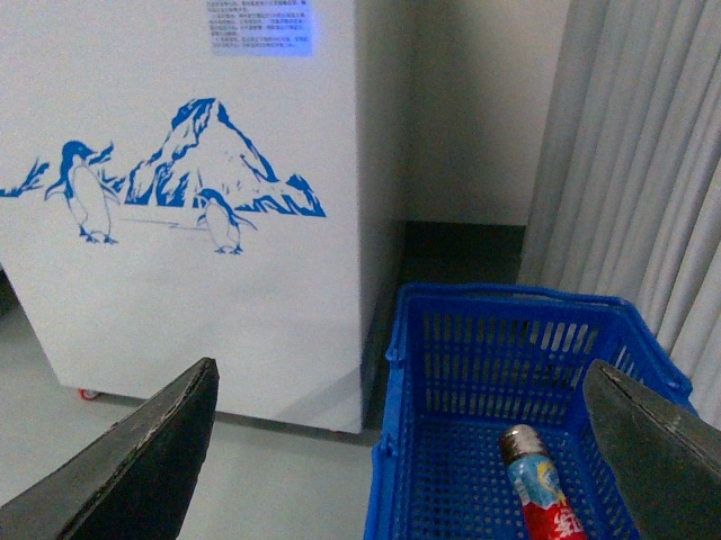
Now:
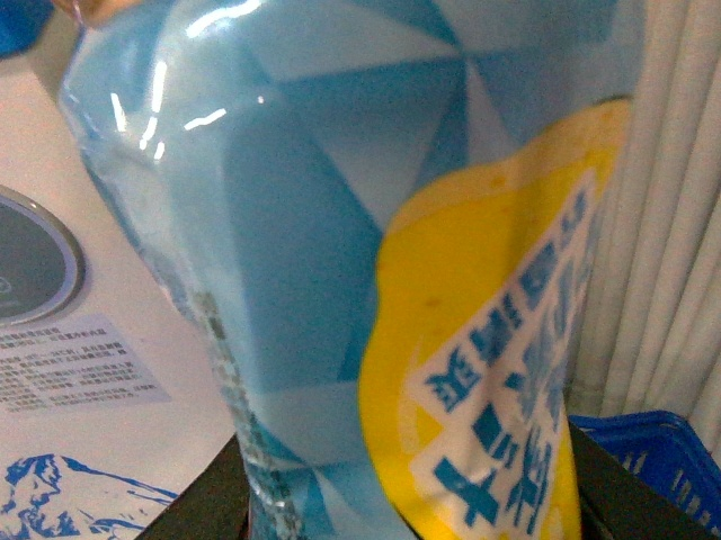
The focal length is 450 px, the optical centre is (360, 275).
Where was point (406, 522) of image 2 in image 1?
out of view
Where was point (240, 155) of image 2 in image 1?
out of view
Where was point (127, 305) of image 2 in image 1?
out of view
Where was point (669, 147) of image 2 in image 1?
out of view
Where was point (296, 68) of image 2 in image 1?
out of view
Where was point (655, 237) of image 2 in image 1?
out of view
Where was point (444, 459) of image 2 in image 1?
out of view
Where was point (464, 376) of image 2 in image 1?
out of view
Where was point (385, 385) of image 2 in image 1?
out of view
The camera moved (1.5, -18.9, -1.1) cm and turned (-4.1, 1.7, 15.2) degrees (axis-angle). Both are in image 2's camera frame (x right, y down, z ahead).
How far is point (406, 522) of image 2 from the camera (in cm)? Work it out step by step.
Same point in image 1: out of view, so can't triangulate
Depth by eye ≈ 6.0 cm
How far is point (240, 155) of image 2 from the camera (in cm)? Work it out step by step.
Same point in image 1: out of view, so can't triangulate
Depth by eye ≈ 4.8 cm
